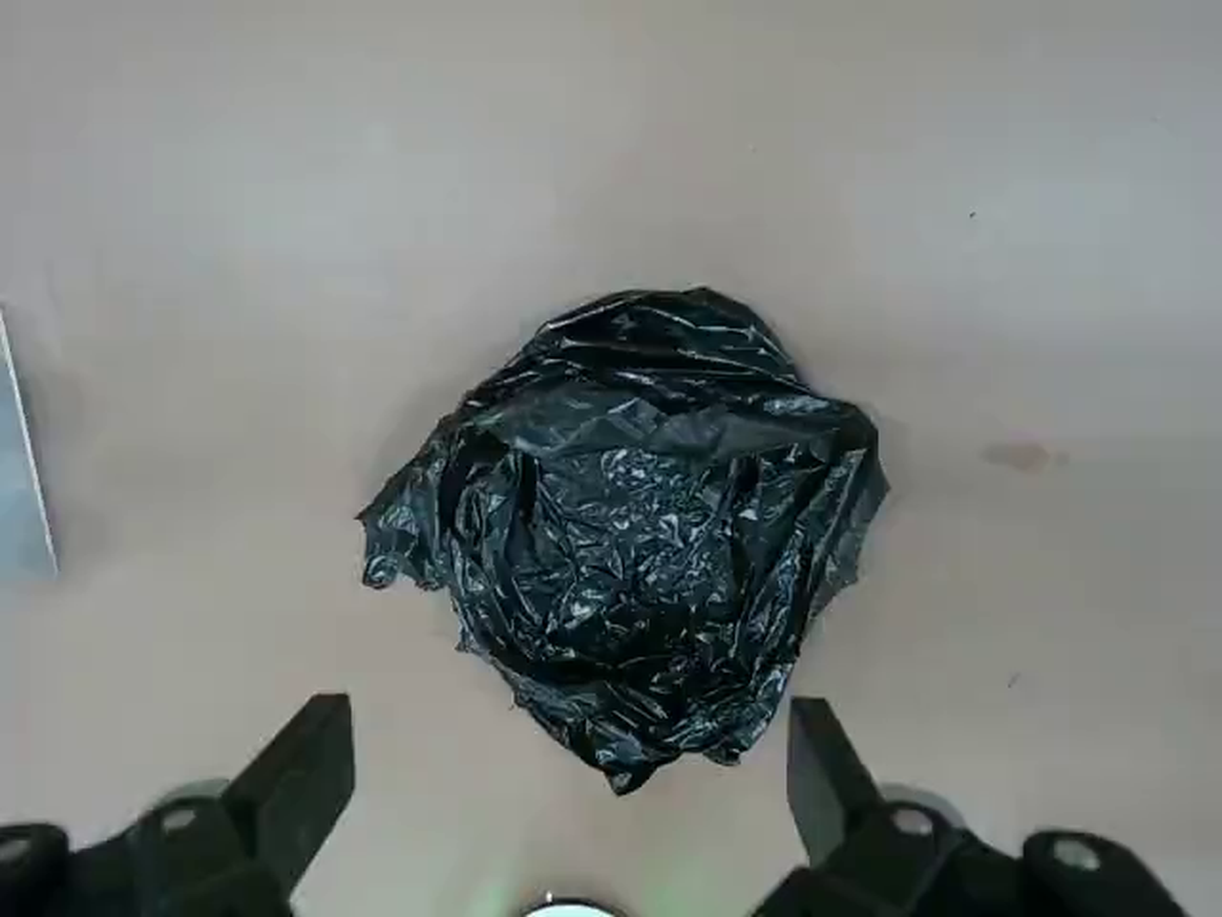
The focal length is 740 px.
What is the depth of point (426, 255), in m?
0.558
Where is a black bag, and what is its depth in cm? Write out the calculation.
Location: (638, 511)
Opposite edges: (510, 684), (785, 354)
Span in pixels = sqrt((785 - 510)^2 + (684 - 354)^2) = 430 px
Actual span: about 33.3 cm
Distance = focal length * actual span / span in pixels = 740 * 33.3 / 430 = 57.3 cm
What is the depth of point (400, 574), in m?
0.625
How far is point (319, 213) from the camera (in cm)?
55.1
